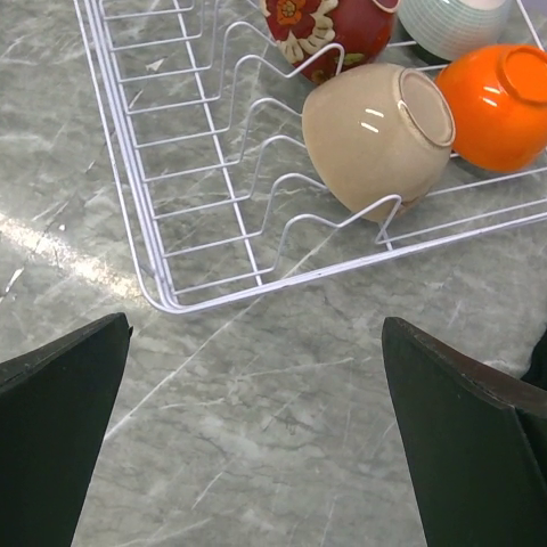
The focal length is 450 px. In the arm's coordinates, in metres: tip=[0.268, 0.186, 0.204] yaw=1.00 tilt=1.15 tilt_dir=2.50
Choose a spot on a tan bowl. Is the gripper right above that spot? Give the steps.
Tan bowl: pixel (377, 122)
Where the gripper would land: (226, 363)
Gap right in the picture ~ 0.085 m
Gap up in the picture ~ 0.143 m
Picture right, in the arm's axes = (cos(yaw), sin(yaw)) = (cos(1.00), sin(1.00)) = (0.540, 0.841)
Picture up, in the arm's axes = (-sin(yaw), cos(yaw)) = (-0.841, 0.540)
Move = gap right * picture right + gap up * picture up = 0.085 * (0.540, 0.841) + 0.143 * (-0.841, 0.540) = (-0.074, 0.149) m
New position = tip + move = (0.268, 0.186) + (-0.074, 0.149) = (0.194, 0.335) m
Length of the move = sqrt((-0.074)**2 + 0.149**2) = 0.166 m
Lined up (within 0.02 m)? 0.166 >= 0.02, so no
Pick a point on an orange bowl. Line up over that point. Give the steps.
Orange bowl: pixel (501, 90)
Where the gripper would land: (226, 363)
Gap right in the picture ~ 0.208 m
Gap up in the picture ~ 0.211 m
Picture right, in the arm's axes = (cos(yaw), sin(yaw)) = (cos(1.00), sin(1.00)) = (0.540, 0.841)
Picture up, in the arm's axes = (-sin(yaw), cos(yaw)) = (-0.841, 0.540)
Move = gap right * picture right + gap up * picture up = 0.208 * (0.540, 0.841) + 0.211 * (-0.841, 0.540) = (-0.065, 0.289) m
New position = tip + move = (0.268, 0.186) + (-0.065, 0.289) = (0.203, 0.475) m
Length of the move = sqrt((-0.065)**2 + 0.289**2) = 0.296 m
Already lined up (within 0.02 m)? 0.296 >= 0.02, so no
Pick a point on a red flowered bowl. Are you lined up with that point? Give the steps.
Red flowered bowl: pixel (303, 25)
Where the gripper would land: (226, 363)
Gap right in the picture ~ 0.043 m
Gap up in the picture ~ 0.229 m
Picture right, in the arm's axes = (cos(yaw), sin(yaw)) = (cos(1.00), sin(1.00)) = (0.540, 0.841)
Picture up, in the arm's axes = (-sin(yaw), cos(yaw)) = (-0.841, 0.540)
Move = gap right * picture right + gap up * picture up = 0.043 * (0.540, 0.841) + 0.229 * (-0.841, 0.540) = (-0.169, 0.160) m
New position = tip + move = (0.268, 0.186) + (-0.169, 0.160) = (0.099, 0.346) m
Length of the move = sqrt((-0.169)**2 + 0.160**2) = 0.233 m
Lined up (within 0.02 m)? 0.233 >= 0.02, so no
